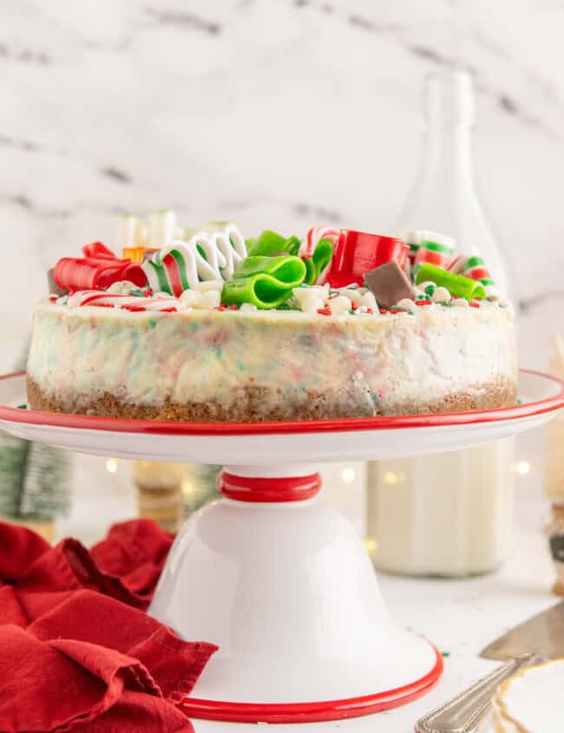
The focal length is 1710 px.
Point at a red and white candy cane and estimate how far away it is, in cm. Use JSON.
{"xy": [122, 301], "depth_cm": 75.5}
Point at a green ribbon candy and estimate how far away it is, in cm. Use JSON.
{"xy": [264, 280], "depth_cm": 74.7}
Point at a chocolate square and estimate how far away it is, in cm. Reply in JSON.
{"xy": [389, 284], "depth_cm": 76.0}
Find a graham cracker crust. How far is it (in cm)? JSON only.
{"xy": [284, 410], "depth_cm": 72.3}
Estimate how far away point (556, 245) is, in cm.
119.6
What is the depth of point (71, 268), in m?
0.816
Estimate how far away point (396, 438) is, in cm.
71.0
